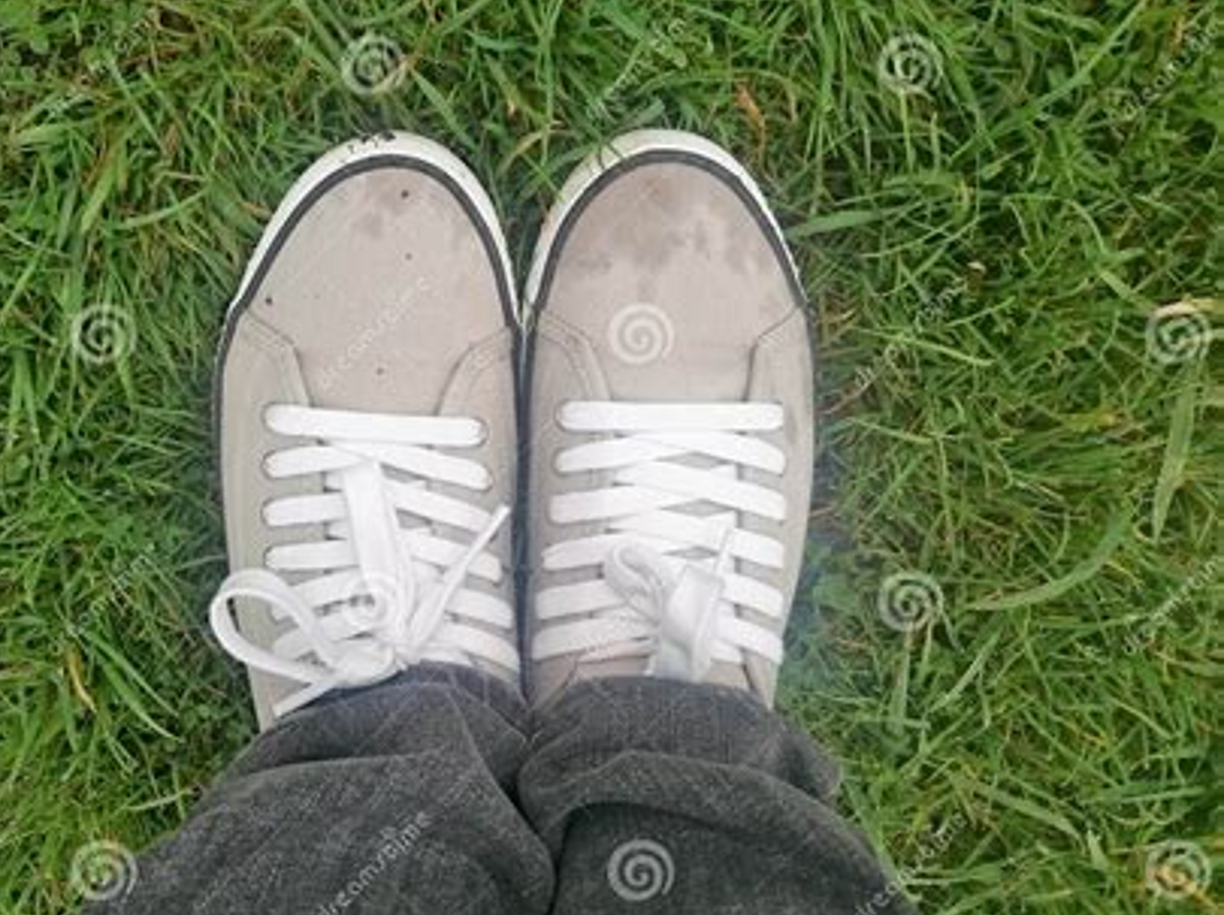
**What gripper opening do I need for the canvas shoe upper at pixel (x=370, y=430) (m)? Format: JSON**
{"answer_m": 0.109}

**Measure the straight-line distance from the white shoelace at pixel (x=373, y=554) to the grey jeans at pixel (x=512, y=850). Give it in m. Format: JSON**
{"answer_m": 0.161}

